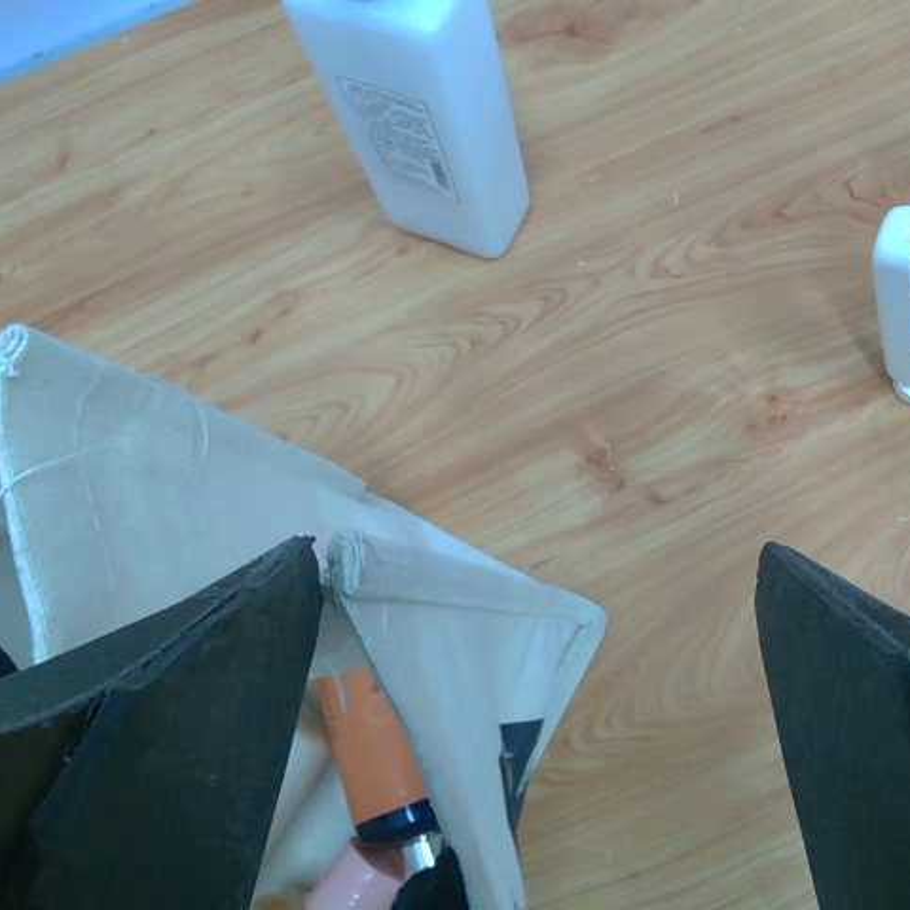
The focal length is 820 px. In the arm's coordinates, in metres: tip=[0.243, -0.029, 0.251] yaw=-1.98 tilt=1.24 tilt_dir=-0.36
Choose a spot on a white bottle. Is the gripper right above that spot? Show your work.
White bottle: at (402, 55)
Where the gripper would land: (613, 678)
Error right in the picture ≈ -0.069 m
Error up in the picture ≈ 0.226 m
Picture right, in the arm's axes = (cos(yaw), sin(yaw)) = (cos(-1.98), sin(-1.98)) = (-0.398, -0.917)
Picture up, in the arm's axes = (-sin(yaw), cos(yaw)) = (0.917, -0.398)
Move = error right × picture right + error up × picture up = -0.069 × (-0.398, -0.917) + 0.226 × (0.917, -0.398) = (0.235, -0.027) m
New position = tip + move = (0.243, -0.029) + (0.235, -0.027) = (0.478, -0.056) m
Length of the move = √(0.235² + (-0.027)²) = 0.237 m
Lined up (within 0.02 m)? 0.237 ≥ 0.02, so no
